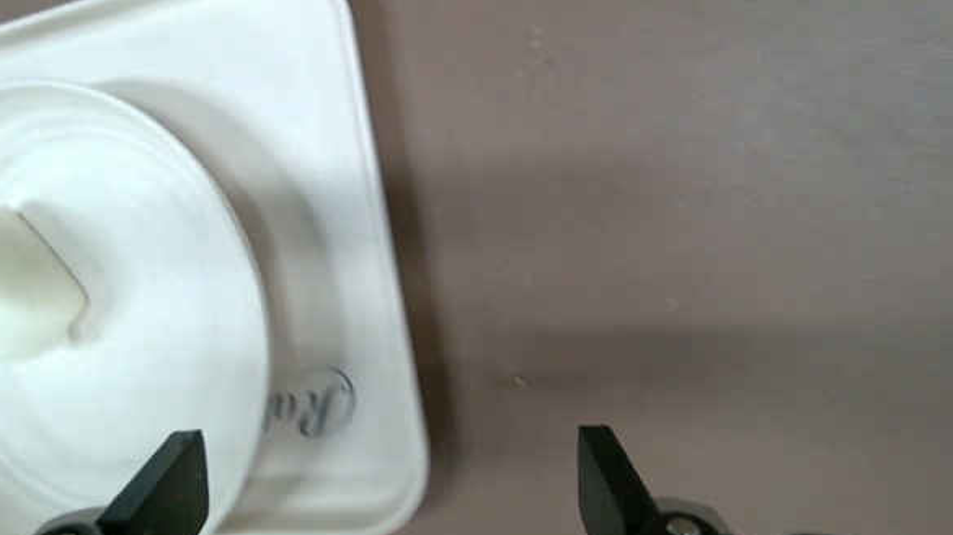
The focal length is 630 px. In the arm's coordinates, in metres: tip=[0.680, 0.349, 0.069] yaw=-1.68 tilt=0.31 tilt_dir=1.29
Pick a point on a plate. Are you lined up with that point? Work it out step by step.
Plate: pixel (26, 442)
Spot straight below the gripper: (460, 361)
Error right in the image ≈ -0.204 m
Error up in the image ≈ -0.053 m
Image right, in the arm's axes = (cos(yaw), sin(yaw)) = (cos(-1.68), sin(-1.68)) = (-0.109, -0.994)
Image up, in the arm's axes = (-sin(yaw), cos(yaw)) = (0.994, -0.109)
Move = error right * image right + error up * image up = -0.204 * (-0.109, -0.994) + (-0.053) * (0.994, -0.109) = (-0.030, 0.209) m
Target = tip + move = (0.680, 0.349) + (-0.030, 0.209) = (0.650, 0.558) m
Length of the move = sqrt((-0.030)^2 + 0.209^2) = 0.211 m
Lined up (within 0.02 m)? 0.211 >= 0.02, so no
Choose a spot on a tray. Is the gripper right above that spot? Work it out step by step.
Tray: pixel (232, 48)
Spot straight below the gripper: (460, 361)
Error right in the image ≈ -0.086 m
Error up in the image ≈ 0.117 m
Image right, in the arm's axes = (cos(yaw), sin(yaw)) = (cos(-1.68), sin(-1.68)) = (-0.109, -0.994)
Image up, in the arm's axes = (-sin(yaw), cos(yaw)) = (0.994, -0.109)
Move = error right * image right + error up * image up = -0.086 * (-0.109, -0.994) + 0.117 * (0.994, -0.109) = (0.126, 0.073) m
Target = tip + move = (0.680, 0.349) + (0.126, 0.073) = (0.806, 0.422) m
Length of the move = sqrt(0.126^2 + 0.073^2) = 0.146 m
Lined up (within 0.02 m)? 0.146 >= 0.02, so no
